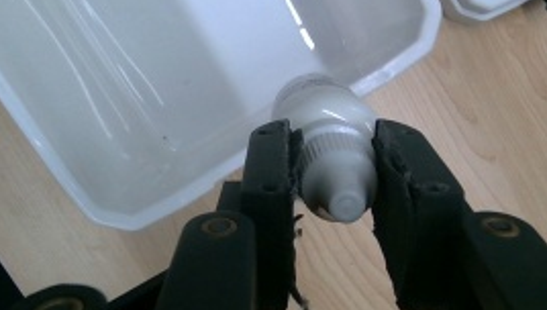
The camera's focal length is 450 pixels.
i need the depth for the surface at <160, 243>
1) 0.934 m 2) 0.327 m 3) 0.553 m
2) 0.327 m
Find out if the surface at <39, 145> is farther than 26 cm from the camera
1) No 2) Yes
1) No
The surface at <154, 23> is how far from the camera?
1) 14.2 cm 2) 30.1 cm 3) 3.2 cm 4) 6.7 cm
2) 30.1 cm
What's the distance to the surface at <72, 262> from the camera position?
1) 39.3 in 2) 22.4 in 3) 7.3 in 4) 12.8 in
4) 12.8 in
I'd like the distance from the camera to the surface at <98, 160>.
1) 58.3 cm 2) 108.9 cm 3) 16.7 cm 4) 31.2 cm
4) 31.2 cm
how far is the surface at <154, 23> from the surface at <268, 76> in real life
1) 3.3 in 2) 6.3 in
1) 3.3 in
